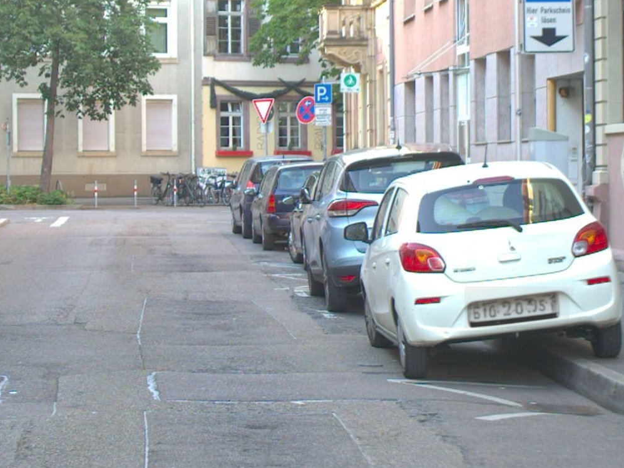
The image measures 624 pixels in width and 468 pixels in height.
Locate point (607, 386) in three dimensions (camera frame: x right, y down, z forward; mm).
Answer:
(2032, 1044, 14910)

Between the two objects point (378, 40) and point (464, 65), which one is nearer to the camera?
point (464, 65)

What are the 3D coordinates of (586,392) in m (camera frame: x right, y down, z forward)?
(1.96, 1.12, 15.47)

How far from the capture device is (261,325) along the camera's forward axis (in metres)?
20.4

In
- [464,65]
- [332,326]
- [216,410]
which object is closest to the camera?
[216,410]

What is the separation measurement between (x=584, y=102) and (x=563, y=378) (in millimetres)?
14496

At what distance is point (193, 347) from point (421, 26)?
1154 inches

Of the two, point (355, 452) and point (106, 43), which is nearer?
point (355, 452)

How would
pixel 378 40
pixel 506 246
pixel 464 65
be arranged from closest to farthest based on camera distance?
pixel 506 246 → pixel 464 65 → pixel 378 40

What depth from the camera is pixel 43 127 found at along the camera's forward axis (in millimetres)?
77881

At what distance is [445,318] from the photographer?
15.2m

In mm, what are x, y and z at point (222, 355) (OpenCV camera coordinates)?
(-732, 983, 17498)

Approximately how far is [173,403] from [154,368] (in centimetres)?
224

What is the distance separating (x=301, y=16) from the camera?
77.3m

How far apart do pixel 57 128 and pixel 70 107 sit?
6197 millimetres

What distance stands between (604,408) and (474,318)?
1.16 metres

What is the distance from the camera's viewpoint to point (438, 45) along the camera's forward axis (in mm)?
43701

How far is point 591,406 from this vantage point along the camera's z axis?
14606mm

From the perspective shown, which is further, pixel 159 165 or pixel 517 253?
pixel 159 165

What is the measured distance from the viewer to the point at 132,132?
260 feet

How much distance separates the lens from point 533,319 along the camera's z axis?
49.8ft

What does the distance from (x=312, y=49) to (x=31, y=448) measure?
66.3 metres

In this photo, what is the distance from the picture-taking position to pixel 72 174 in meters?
78.2
